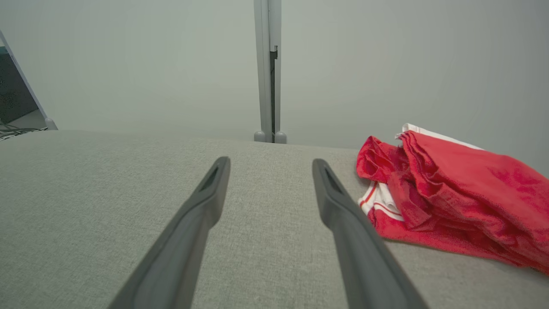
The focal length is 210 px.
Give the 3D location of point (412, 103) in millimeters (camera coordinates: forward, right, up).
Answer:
(557, 376, 132)

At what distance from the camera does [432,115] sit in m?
0.563

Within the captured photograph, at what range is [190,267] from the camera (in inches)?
2.39

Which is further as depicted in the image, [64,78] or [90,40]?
[64,78]

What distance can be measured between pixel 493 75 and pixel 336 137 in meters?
0.406

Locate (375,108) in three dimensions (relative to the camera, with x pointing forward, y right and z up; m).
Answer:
(0.584, 0.288, 0.122)

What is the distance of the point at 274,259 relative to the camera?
0.194 metres

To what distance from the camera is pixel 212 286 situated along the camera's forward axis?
175mm

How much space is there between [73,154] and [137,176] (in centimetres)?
17.6

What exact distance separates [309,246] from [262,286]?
5.7cm

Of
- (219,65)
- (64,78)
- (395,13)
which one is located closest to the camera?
(395,13)

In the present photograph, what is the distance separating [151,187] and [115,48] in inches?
23.79

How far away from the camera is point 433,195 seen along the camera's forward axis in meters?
0.181

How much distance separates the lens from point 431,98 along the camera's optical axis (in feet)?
1.776

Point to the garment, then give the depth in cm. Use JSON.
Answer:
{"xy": [454, 193], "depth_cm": 17.8}

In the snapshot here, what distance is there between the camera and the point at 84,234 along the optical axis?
0.217 meters

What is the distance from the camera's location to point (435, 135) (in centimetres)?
28.3

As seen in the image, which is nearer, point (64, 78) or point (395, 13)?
point (395, 13)
